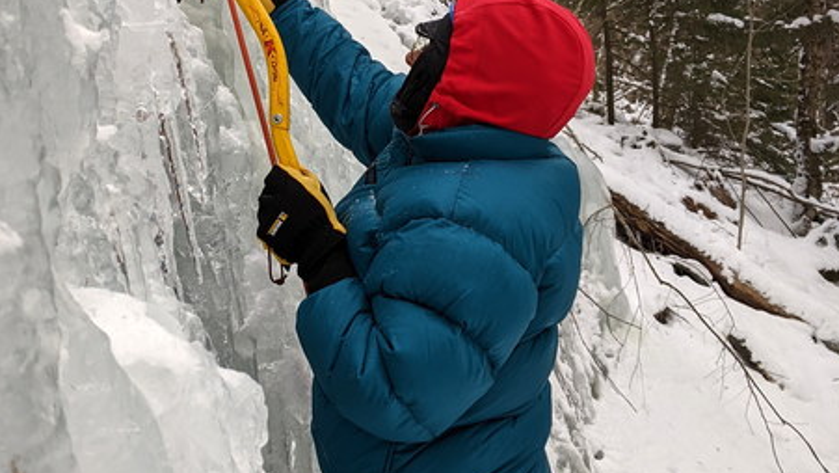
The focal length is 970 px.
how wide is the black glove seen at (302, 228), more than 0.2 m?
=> No
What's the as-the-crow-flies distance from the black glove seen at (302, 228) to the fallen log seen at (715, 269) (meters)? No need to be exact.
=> Approx. 3.3 m
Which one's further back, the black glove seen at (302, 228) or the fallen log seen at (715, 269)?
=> The fallen log
